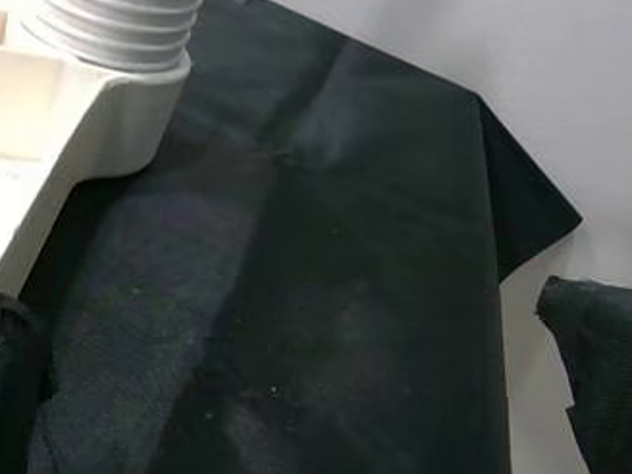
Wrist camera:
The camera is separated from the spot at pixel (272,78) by 40.7 cm.
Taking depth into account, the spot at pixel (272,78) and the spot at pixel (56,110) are 18.2 cm apart.
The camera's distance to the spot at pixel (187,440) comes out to 18.4 cm.
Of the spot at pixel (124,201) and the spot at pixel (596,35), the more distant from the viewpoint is the spot at pixel (596,35).
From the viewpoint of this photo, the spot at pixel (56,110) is 24.0 cm away.
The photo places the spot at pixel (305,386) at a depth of 21.7 cm.
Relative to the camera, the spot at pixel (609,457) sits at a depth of 9.3 cm.
